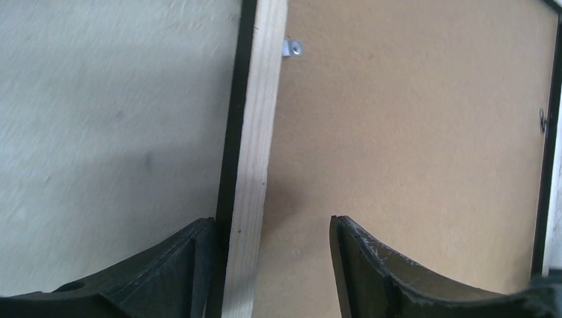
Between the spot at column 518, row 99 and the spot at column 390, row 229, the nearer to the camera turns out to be the spot at column 390, row 229.
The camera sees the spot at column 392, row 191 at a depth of 210 mm.
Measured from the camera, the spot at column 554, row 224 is 351 mm away.
